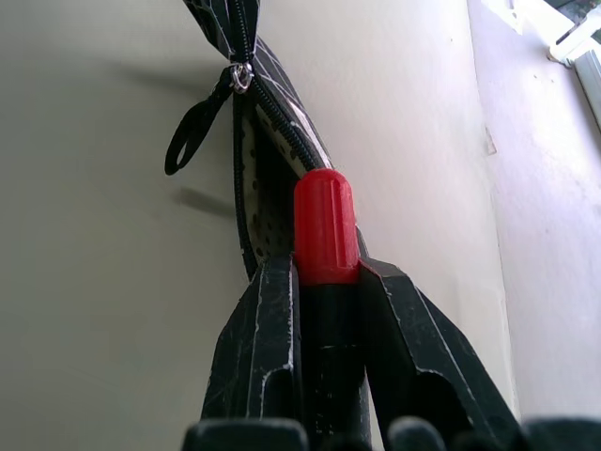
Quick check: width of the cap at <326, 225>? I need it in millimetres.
16 mm
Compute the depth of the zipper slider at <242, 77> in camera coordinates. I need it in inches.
4.9 in
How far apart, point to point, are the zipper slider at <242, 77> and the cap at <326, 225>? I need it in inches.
2.6 in
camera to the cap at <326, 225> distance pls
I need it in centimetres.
9.3 cm
